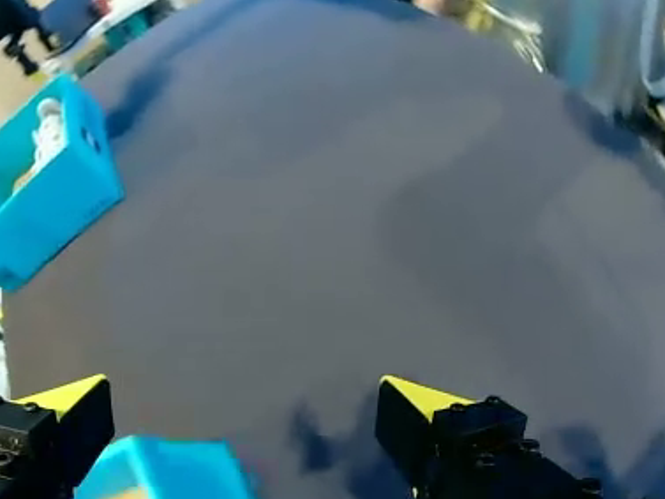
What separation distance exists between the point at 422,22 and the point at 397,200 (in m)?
0.398

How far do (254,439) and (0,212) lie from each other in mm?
478

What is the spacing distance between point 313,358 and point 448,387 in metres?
0.134

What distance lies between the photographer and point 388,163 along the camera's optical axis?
444 mm

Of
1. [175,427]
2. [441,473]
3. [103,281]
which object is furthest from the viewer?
[103,281]

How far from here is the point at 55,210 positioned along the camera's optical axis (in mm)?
451

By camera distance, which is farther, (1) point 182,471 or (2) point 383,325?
(2) point 383,325

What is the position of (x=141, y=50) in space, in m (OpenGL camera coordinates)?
(-0.485, 0.545, -0.804)

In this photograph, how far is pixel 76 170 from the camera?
17.12 inches

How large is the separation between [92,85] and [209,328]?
84.1 centimetres

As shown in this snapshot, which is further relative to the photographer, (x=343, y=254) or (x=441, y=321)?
(x=343, y=254)

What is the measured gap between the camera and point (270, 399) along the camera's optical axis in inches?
13.40

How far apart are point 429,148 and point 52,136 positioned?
0.625 m

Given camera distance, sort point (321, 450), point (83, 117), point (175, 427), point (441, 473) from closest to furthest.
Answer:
1. point (441, 473)
2. point (321, 450)
3. point (175, 427)
4. point (83, 117)

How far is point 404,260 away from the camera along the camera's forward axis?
0.382 metres

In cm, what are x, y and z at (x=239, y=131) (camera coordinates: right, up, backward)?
(-13.6, 17.9, -53.0)

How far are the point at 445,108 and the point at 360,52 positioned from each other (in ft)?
0.645

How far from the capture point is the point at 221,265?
1.391ft

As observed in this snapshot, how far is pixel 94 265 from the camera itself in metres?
0.470

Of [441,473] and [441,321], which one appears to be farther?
[441,321]

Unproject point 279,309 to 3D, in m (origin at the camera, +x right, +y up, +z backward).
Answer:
(-0.054, -0.063, -0.383)

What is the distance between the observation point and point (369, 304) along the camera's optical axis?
1.206 feet

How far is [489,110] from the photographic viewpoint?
45.1 centimetres
